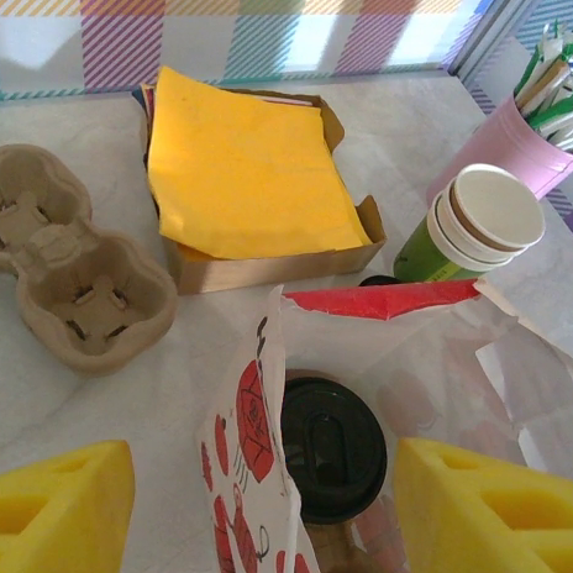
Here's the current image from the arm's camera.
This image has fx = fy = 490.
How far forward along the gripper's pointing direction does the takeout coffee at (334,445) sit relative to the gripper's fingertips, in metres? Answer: 0.151 m
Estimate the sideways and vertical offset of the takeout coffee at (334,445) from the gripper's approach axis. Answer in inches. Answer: Right 1.8 in, down 5.6 in
